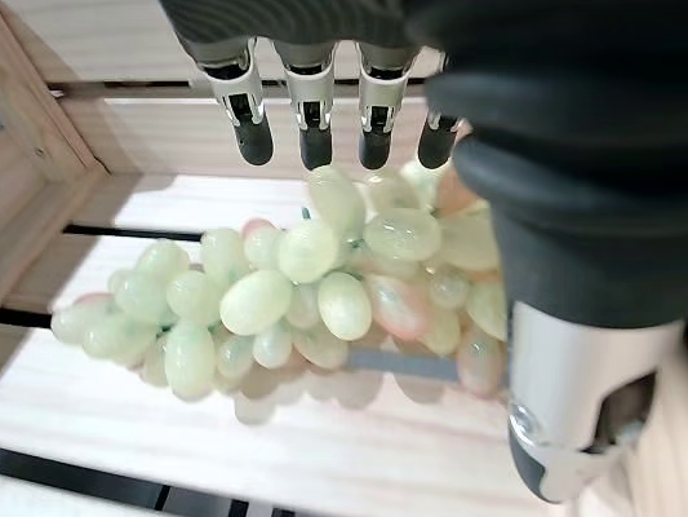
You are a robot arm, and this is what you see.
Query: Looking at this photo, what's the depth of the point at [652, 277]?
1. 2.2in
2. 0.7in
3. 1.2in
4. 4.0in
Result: 1
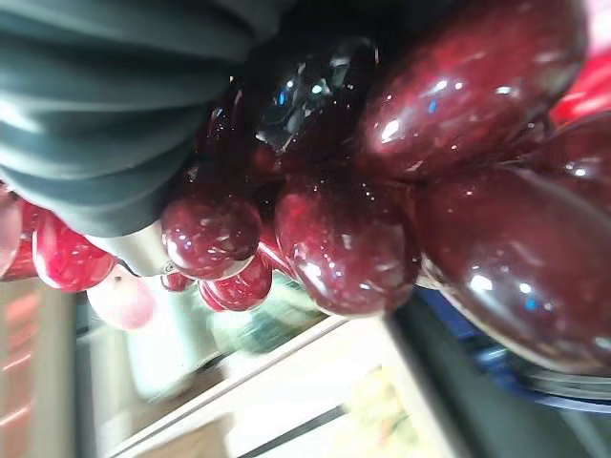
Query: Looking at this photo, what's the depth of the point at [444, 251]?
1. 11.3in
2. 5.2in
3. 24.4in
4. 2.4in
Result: 4
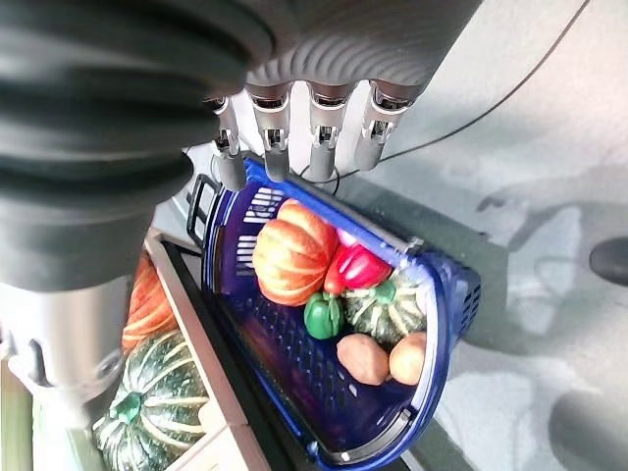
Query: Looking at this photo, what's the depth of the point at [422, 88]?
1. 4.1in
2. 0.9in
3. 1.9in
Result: 1
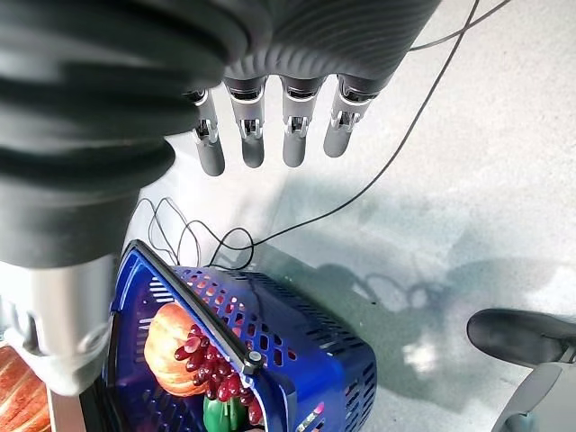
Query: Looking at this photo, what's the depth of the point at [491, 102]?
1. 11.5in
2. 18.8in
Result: 2
